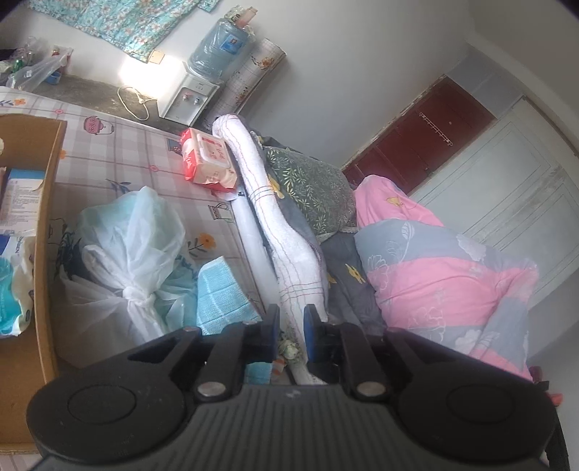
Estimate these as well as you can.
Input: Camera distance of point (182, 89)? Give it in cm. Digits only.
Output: 140.6
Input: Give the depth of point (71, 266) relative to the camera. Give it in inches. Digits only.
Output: 8.4
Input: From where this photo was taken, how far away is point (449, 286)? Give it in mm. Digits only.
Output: 567
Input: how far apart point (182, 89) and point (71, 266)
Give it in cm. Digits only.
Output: 163.9
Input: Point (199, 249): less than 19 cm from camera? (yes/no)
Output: no
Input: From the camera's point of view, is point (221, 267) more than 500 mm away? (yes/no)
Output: no
